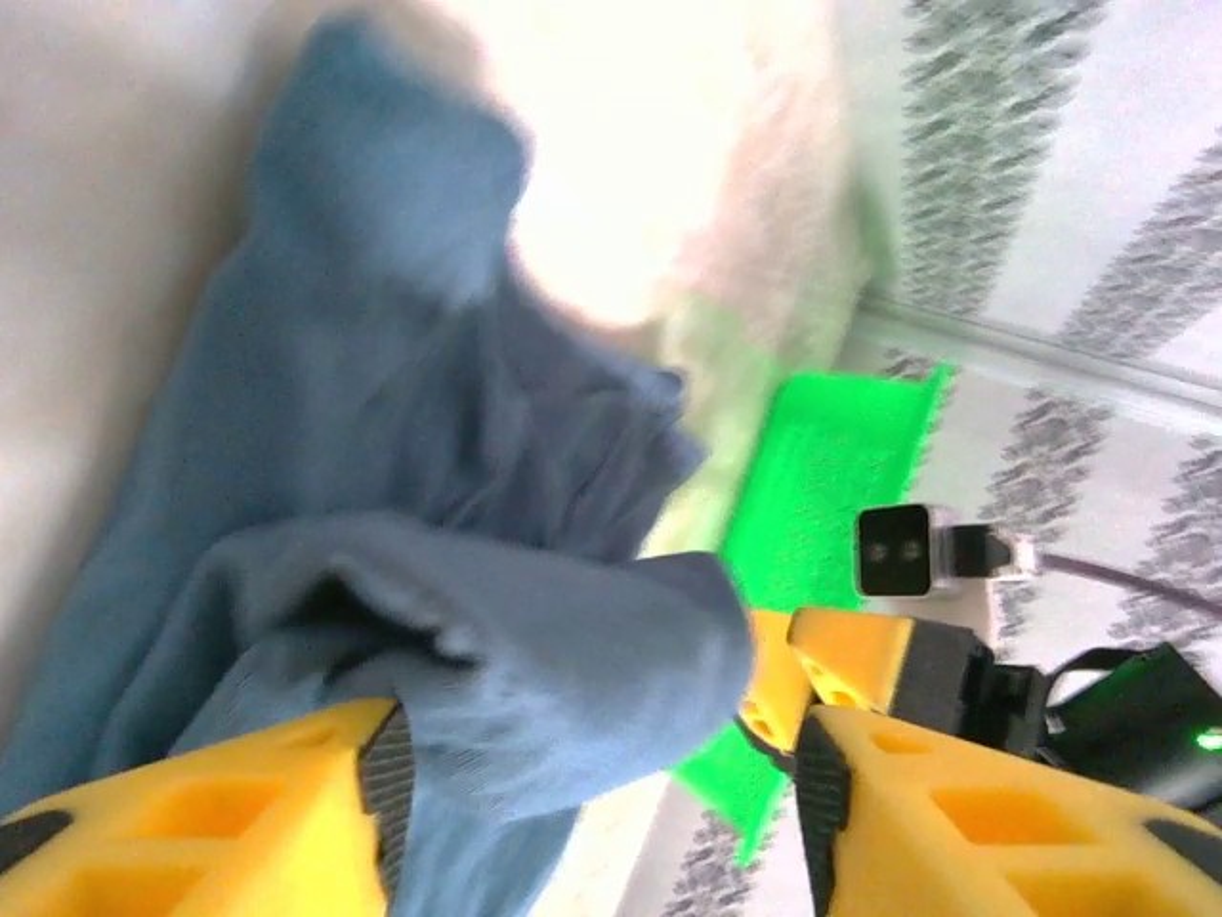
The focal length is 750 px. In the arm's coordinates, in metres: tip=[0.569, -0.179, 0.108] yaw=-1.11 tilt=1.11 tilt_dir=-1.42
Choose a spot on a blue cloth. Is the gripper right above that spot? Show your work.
Blue cloth: pixel (291, 577)
Where the gripper would land: (252, 562)
Offset right in the picture ≈ 0.002 m
Offset up in the picture ≈ -0.003 m
Picture right, in the arm's axes = (cos(yaw), sin(yaw)) = (cos(-1.11), sin(-1.11)) = (0.445, -0.896)
Picture up, in the arm's axes = (-sin(yaw), cos(yaw)) = (0.896, 0.445)
Move = offset right × picture right + offset up × picture up = 0.002 × (0.445, -0.896) + (-0.003) × (0.896, 0.445) = (-0.002, -0.003) m
New position = tip + move = (0.569, -0.179) + (-0.002, -0.003) = (0.567, -0.182) m
Distance to move = √((-0.002)² + (-0.003)²) = 0.004 m
Lined up (within 0.02 m)? 0.004 < 0.02, so yes
